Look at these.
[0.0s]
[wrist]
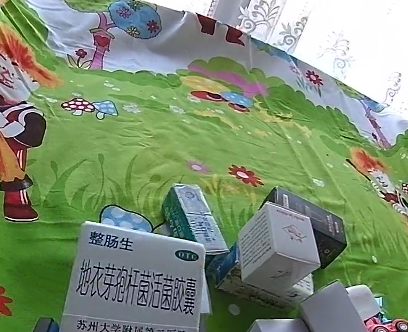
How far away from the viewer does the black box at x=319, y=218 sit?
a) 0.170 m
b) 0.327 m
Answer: b
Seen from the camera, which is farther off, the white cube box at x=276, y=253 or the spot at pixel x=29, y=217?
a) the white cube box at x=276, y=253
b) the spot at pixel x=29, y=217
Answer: b
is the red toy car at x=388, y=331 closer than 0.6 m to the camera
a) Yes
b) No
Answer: a
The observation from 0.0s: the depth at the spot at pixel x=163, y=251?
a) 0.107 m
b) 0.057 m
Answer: a
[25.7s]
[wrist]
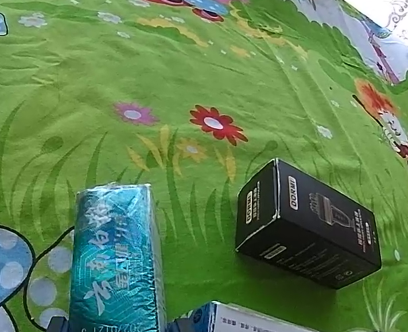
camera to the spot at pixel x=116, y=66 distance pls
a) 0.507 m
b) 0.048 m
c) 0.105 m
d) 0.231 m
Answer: d
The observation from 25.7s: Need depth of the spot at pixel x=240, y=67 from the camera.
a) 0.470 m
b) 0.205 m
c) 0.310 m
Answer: c
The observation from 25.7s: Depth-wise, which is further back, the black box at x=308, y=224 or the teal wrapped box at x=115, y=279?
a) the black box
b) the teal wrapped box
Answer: a
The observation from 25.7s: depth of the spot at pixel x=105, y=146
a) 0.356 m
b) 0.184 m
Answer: b
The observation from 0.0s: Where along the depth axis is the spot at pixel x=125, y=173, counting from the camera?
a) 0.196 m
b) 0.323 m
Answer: b
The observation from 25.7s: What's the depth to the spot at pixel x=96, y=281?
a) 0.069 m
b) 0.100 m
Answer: b
